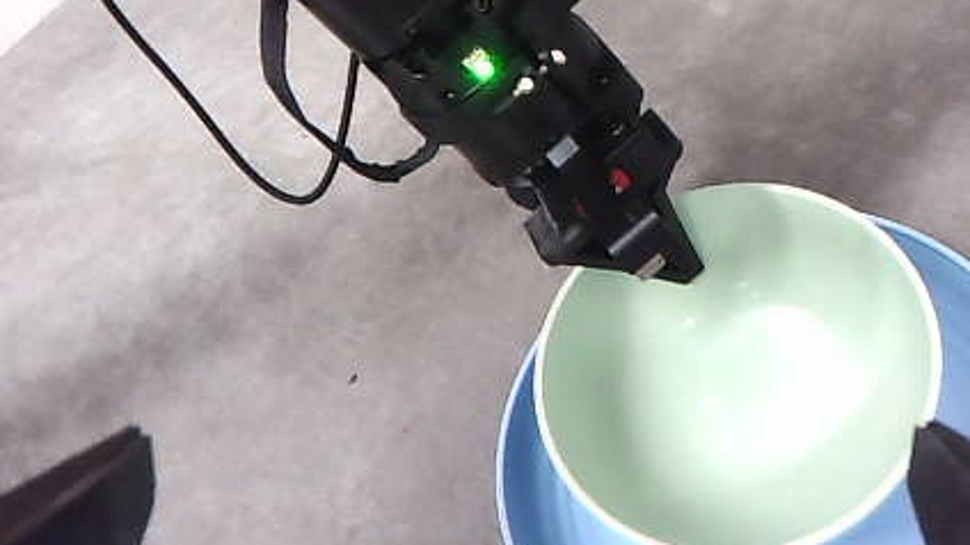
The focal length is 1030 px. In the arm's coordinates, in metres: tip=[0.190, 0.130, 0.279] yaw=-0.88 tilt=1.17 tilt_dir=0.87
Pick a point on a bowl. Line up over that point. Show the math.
Bowl: pixel (742, 376)
Going straight down, the gripper lands: below the image
Gap right in the image ~ -0.006 m
Gap up in the image ~ 0.157 m
Image right, in the arm's axes = (cos(yaw), sin(yaw)) = (cos(-0.88), sin(-0.88)) = (0.637, -0.771)
Image up, in the arm's axes = (-sin(yaw), cos(yaw)) = (0.771, 0.637)
Move = gap right * image right + gap up * image up = -0.006 * (0.637, -0.771) + 0.157 * (0.771, 0.637) = (0.117, 0.105) m
New position = tip + move = (0.190, 0.130) + (0.117, 0.105) = (0.307, 0.235) m
Length of the move = sqrt(0.117**2 + 0.105**2) = 0.157 m
Lined up before moving (within 0.02 m)? 0.157 >= 0.02, so no
